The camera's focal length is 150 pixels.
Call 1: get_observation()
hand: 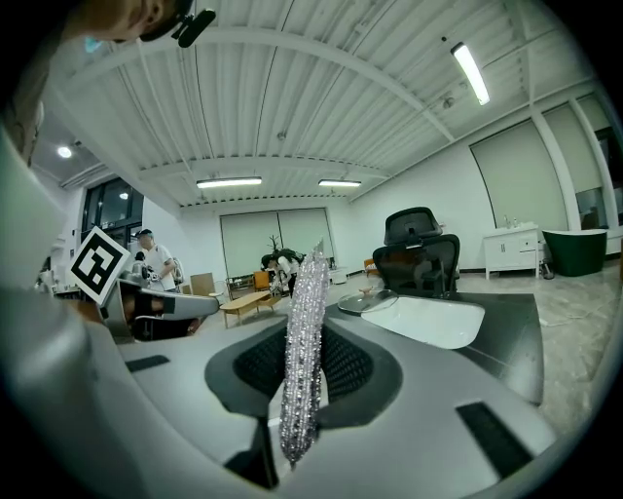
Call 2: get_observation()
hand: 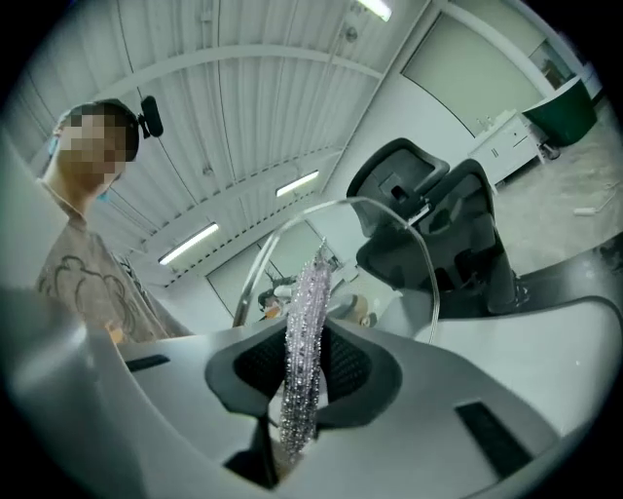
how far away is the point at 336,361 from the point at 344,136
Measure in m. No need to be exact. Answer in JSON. {"answer_m": 4.1}
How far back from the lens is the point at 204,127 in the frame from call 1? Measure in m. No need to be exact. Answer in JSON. {"answer_m": 1.4}
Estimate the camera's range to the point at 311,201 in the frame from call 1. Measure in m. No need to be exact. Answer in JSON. {"answer_m": 4.8}
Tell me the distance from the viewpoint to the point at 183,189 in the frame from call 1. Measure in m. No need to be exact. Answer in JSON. {"answer_m": 2.6}
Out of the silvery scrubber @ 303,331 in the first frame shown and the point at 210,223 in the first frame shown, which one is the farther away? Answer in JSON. {"answer": "point at 210,223 in the first frame shown"}
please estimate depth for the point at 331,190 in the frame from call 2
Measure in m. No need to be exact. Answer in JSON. {"answer_m": 4.5}
